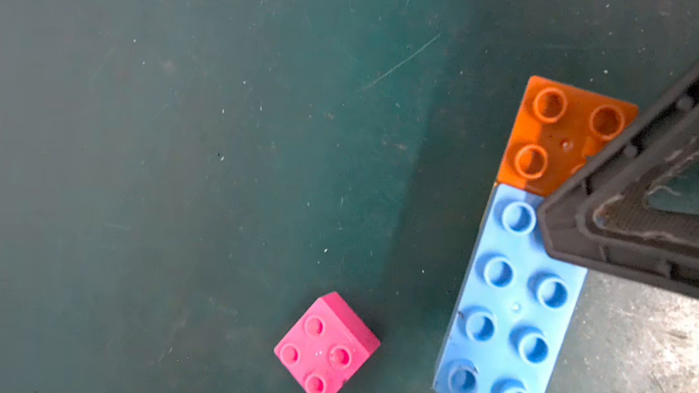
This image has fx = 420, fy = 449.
Can you estimate how wide the loose pink brick at (326, 348) actually is? Use centimeters. A rough figure will do.
4
If you measured straight from the loose pink brick at (326, 348) to the green mat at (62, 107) with a ruler, what would you get? Use centimeters. A rough figure will do.
20
How far away does the green mat sit from the point where this was shot? Use centimeters. A rough figure will do.
23
Tell me the distance from the viewpoint to the loose pink brick at (326, 348). Use centimeters. A rough figure will do.
18
